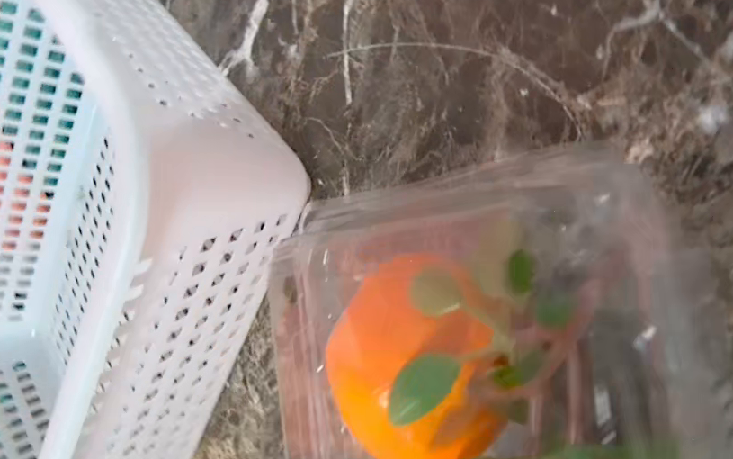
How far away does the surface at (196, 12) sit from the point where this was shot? 346 millimeters
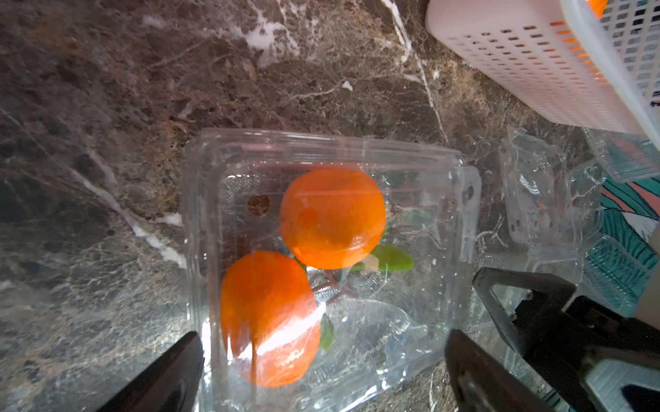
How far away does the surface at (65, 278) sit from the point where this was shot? 116 millimeters
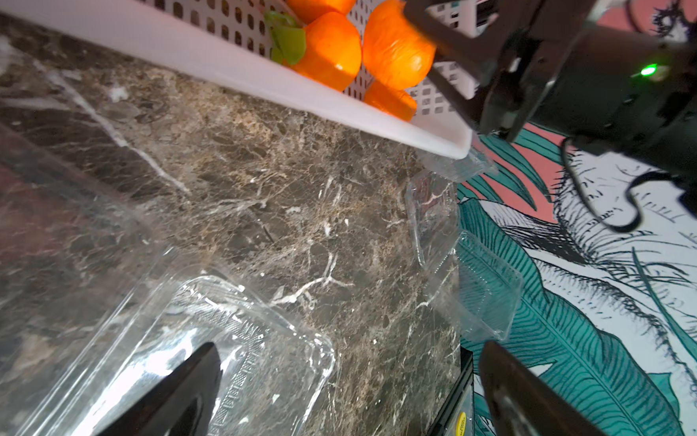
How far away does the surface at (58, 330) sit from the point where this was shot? 134 millimeters
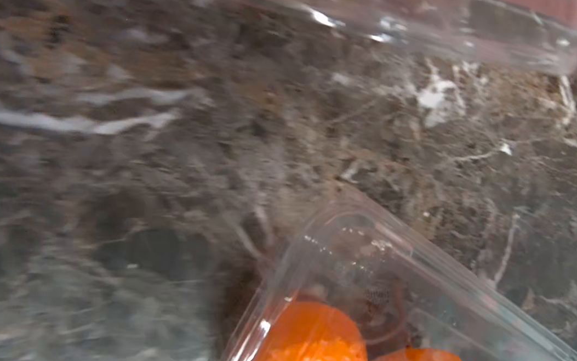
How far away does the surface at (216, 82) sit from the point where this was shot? 155 millimeters
